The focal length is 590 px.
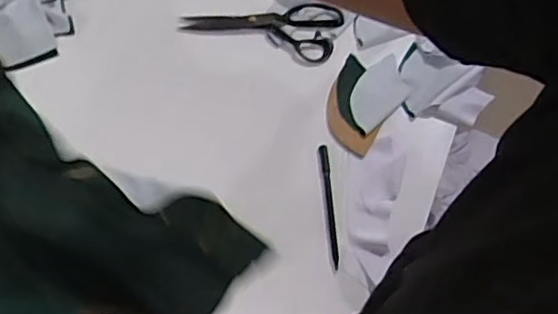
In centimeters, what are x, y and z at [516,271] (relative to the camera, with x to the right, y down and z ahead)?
(17.8, 8.6, 44.5)

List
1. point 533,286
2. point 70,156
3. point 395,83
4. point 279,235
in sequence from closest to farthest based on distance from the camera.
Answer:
point 533,286
point 70,156
point 279,235
point 395,83

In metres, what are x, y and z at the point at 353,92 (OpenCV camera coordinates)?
(0.100, -0.088, 0.796)

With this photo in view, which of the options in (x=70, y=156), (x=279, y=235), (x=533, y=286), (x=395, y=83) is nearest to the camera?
(x=533, y=286)

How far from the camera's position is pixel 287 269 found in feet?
2.260

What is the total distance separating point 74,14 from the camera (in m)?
0.826

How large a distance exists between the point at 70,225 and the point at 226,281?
159mm

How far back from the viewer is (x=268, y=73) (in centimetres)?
82.0

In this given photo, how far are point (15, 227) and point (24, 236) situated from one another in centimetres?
1.1

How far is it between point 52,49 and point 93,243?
379 mm

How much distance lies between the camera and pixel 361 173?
746mm

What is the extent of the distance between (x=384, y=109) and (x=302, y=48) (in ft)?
0.462

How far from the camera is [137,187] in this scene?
0.519 m

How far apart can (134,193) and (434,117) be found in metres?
0.434

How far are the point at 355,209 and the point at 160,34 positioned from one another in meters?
0.364

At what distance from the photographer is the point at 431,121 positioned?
78.0 cm

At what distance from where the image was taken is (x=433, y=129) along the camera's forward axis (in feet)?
2.557

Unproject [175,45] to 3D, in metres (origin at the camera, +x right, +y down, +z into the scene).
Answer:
(-0.145, -0.156, 0.821)

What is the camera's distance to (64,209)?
508 millimetres

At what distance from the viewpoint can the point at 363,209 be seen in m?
0.730

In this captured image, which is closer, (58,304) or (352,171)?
(58,304)

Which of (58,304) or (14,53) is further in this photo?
(14,53)

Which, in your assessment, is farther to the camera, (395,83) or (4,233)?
(395,83)
